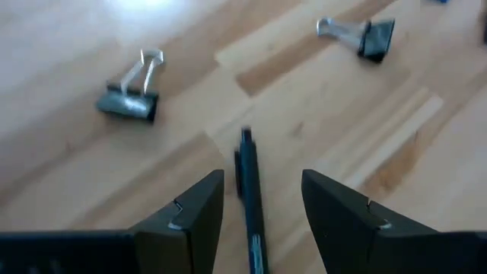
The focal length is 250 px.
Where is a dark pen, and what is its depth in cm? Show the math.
Position in the image: (247, 193)
Edge pixels: (242, 201), (261, 199)
Span in pixels = √((261 − 242)² + (201 − 199)²) = 19 px
True span ≈ 1.2 cm
Distance = focal length × true span ÷ span in pixels = 250 × 1.2 ÷ 19 = 15.8 cm
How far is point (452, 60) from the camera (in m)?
0.21
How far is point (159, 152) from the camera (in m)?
0.16
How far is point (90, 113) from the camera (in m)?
0.17
